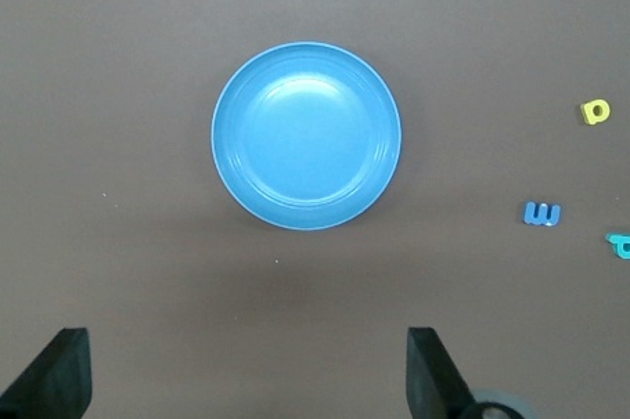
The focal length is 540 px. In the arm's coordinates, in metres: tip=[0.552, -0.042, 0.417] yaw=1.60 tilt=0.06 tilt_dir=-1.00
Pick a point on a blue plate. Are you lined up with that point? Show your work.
Blue plate: at (305, 123)
Going straight down, the gripper lands at: (295, 148)
Error right in the image ≈ 0.011 m
Error up in the image ≈ 0.027 m
Image right, in the arm's axes = (cos(yaw), sin(yaw)) = (cos(1.60), sin(1.60)) = (-0.029, 1.000)
Image up, in the arm's axes = (-sin(yaw), cos(yaw)) = (-1.000, -0.029)
Move = error right * image right + error up * image up = 0.011 * (-0.029, 1.000) + 0.027 * (-1.000, -0.029) = (-0.027, 0.010) m
Goal = tip + move = (0.552, -0.042) + (-0.027, 0.010) = (0.525, -0.032) m
Length of the move = sqrt((-0.027)^2 + 0.010^2) = 0.029 m
Lined up (within 0.02 m)? 0.029 >= 0.02, so no
